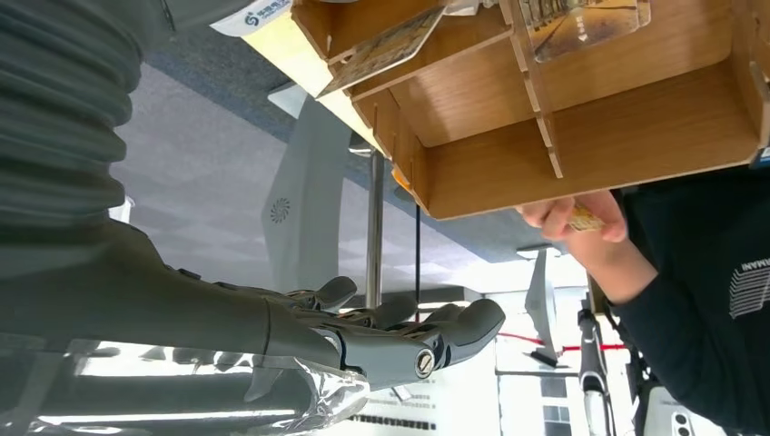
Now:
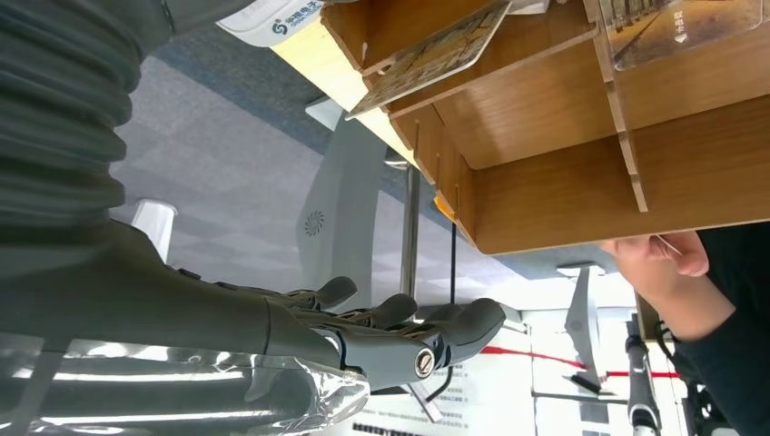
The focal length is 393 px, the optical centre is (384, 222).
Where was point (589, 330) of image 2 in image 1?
[547, 309]
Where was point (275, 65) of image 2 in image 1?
[235, 51]
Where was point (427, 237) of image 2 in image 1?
[392, 224]
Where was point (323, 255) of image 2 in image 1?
[290, 241]
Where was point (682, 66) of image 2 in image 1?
[585, 60]
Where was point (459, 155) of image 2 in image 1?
[414, 135]
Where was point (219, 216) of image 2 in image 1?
[179, 207]
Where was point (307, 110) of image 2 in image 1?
[270, 97]
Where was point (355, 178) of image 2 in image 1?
[320, 165]
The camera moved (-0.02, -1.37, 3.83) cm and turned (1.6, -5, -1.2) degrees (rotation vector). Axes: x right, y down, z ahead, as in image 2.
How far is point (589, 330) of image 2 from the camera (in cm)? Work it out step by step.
In image 1: (547, 309)
Lens distortion: small
With the camera's turn undone = (547, 309) rotated by (-1.6, 5, 1.2) degrees = (588, 328)
Disparity in y = 328 - 330 = -2 px, too small to triangulate
Estimated depth ≈ 313.0 cm
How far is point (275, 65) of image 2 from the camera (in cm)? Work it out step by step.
In image 1: (235, 51)
Lens distortion: small
With the camera's turn undone = (235, 51) rotated by (-1.6, 5, 1.2) degrees = (278, 66)
Disparity in x = 278 - 275 = 3 px, too small to triangulate
Estimated depth ≈ 140.3 cm
